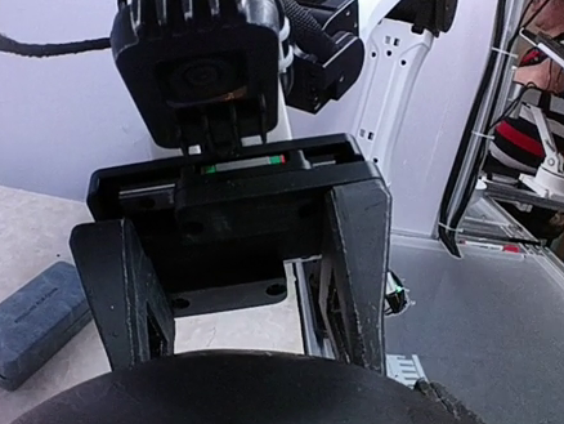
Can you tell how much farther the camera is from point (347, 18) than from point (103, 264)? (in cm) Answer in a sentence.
The range offset of point (347, 18) beyond point (103, 264) is 13.3 centimetres.
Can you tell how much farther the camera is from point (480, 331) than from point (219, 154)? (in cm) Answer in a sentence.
The range offset of point (480, 331) beyond point (219, 154) is 40.2 centimetres.
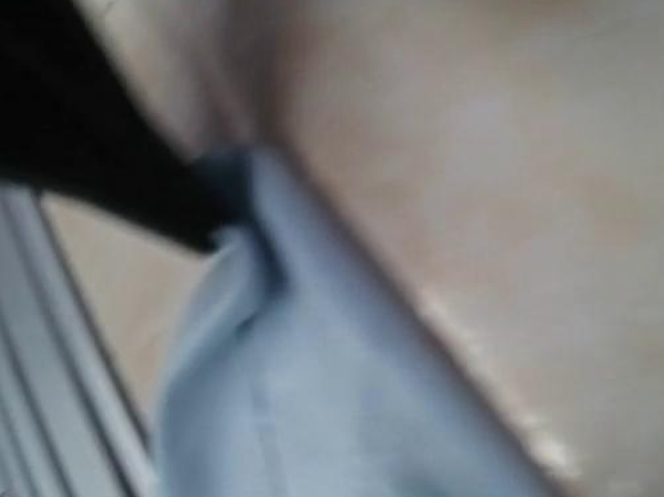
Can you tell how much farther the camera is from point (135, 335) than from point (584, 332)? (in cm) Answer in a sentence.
The range offset of point (135, 335) beyond point (584, 332) is 7.7 centimetres.
